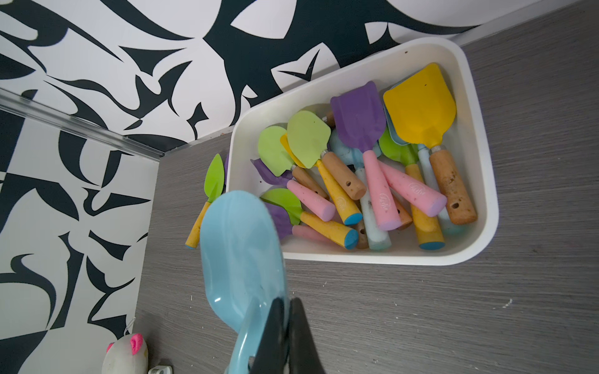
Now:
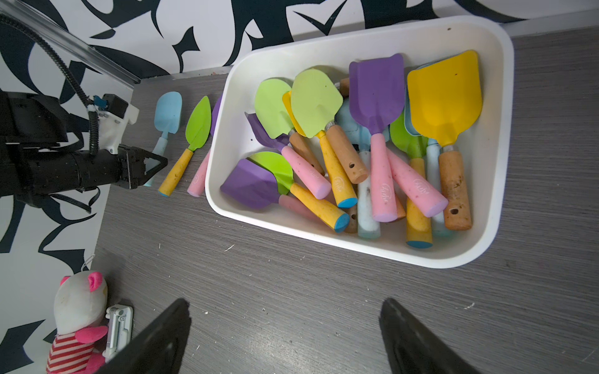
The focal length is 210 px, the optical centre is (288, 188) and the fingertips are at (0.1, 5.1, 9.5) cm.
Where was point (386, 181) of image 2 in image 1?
[383, 191]
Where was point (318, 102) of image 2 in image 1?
[310, 137]
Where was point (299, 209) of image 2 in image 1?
[311, 235]
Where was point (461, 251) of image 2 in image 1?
[471, 242]
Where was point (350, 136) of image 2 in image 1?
[344, 158]
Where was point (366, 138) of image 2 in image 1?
[359, 157]
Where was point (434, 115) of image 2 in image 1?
[415, 123]
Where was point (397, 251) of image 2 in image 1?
[410, 255]
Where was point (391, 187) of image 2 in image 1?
[388, 195]
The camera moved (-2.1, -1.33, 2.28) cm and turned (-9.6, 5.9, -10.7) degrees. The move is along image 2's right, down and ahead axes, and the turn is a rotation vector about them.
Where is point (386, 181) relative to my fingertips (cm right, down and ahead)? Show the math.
In image 1: (383, 191)
Lens distortion: small
Without the rotation = (383, 191) rotated by (9.6, -5.9, 10.7) degrees = (360, 171)
Shift in x = 360 - 386 = -26 px
Pixels from centre = 360 - 288 = 72 px
Depth = (focal length · move right - pixels from centre · move ahead) / shift = (210 · (-2.1) - 72 · 2.28) / (-26) = (-441 - 164.16) / (-26) = -605.16 / (-26) = 23.3 cm
Right of the camera = (x - centre x) · depth / focal length = (386 - 288) · 23.3 / 210 = 10.9 cm
Down from the camera = (y - centre y) · depth / focal length = (181 - 188) · 23.3 / 210 = -0.8 cm
From the fingertips = (right, down, depth) - fingertips = (10.9, -0.8, 23.3) - (0.1, 5.1, 9.5) = (10.8, -5.9, 13.8) cm
Is that point where the fingertips would close? no
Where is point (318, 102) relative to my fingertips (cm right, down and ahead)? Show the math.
In image 1: (310, 137)
Lens distortion: small
Without the rotation = (310, 137) rotated by (9.6, -5.9, 10.7) degrees = (302, 102)
Shift in x = 302 - 318 = -16 px
Pixels from centre = 302 - 288 = 14 px
Depth = (focal length · move right - pixels from centre · move ahead) / shift = (210 · (-2.1) - 14 · 2.28) / (-16) = (-441 - 31.92) / (-16) = -472.92 / (-16) = 29.6 cm
Right of the camera ≈ 4.2 cm
Down from the camera ≈ -11.4 cm
From the fingertips = (right, down, depth) - fingertips = (4.2, -11.4, 29.6) - (0.1, 5.1, 9.5) = (4.1, -16.5, 20.1) cm
Is that point where the fingertips would close? no
